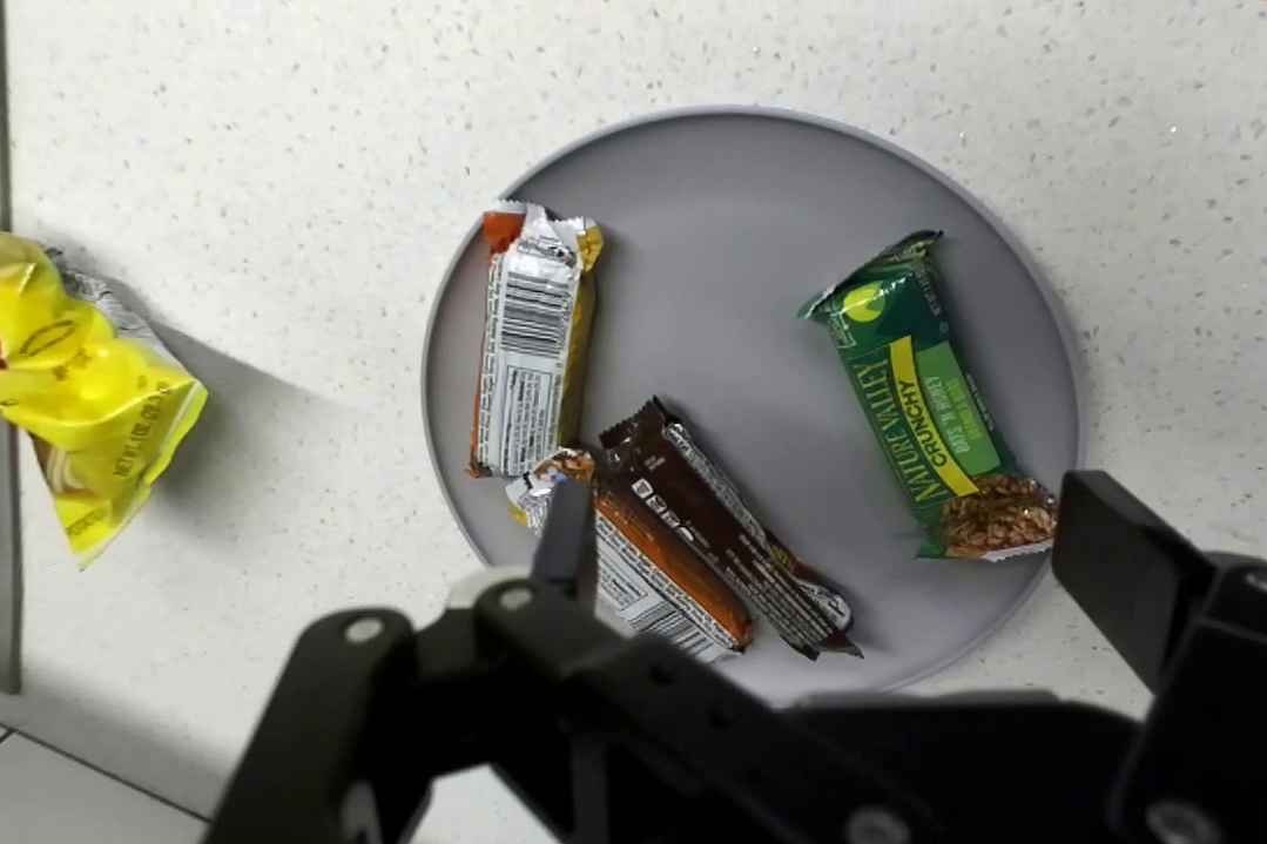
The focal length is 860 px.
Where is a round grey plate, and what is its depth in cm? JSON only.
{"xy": [748, 201], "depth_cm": 31.7}
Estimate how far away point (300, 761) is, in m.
0.084
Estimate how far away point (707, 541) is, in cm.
34.3
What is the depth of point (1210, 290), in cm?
29.3
